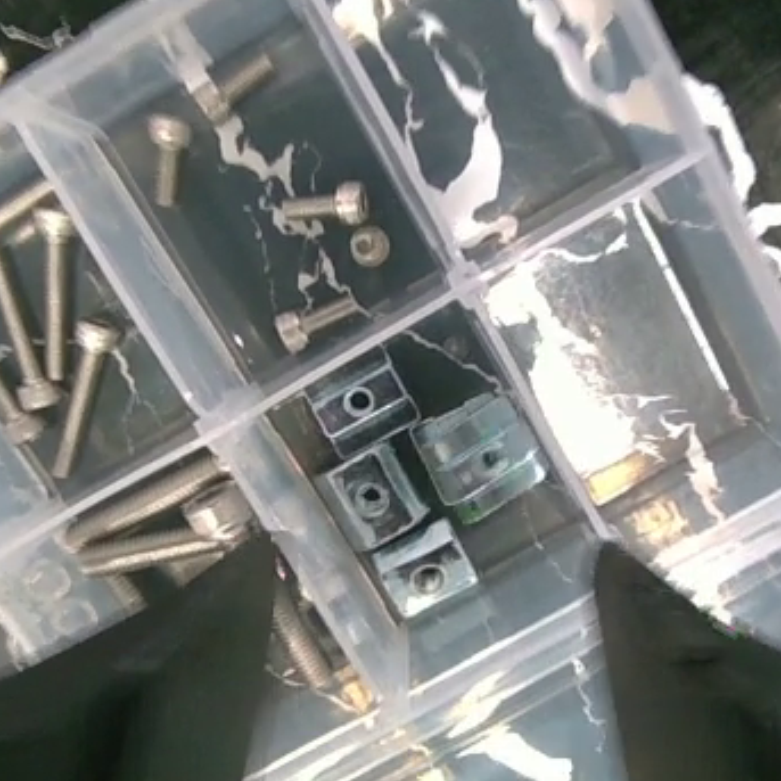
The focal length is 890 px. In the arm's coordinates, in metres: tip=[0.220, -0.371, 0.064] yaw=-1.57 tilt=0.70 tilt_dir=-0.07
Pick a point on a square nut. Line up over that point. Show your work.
Square nut: at (370, 495)
Going straight down, the gripper lands at: (425, 505)
Error right in the picture ≈ -0.012 m
Error up in the picture ≈ 0.002 m
Picture right, in the arm's axes = (cos(yaw), sin(yaw)) = (cos(-1.57), sin(-1.57)) = (0.001, -1.000)
Picture up, in the arm's axes = (-sin(yaw), cos(yaw)) = (1.000, 0.001)
Move = error right × picture right + error up × picture up = -0.012 × (0.001, -1.000) + 0.002 × (1.000, 0.001) = (0.002, 0.012) m
New position = tip + move = (0.220, -0.371) + (0.002, 0.012) = (0.222, -0.359) m
Length of the move = √(0.002² + 0.012²) = 0.012 m
Lined up before the move (within 0.02 m)? 0.012 < 0.02, so yes
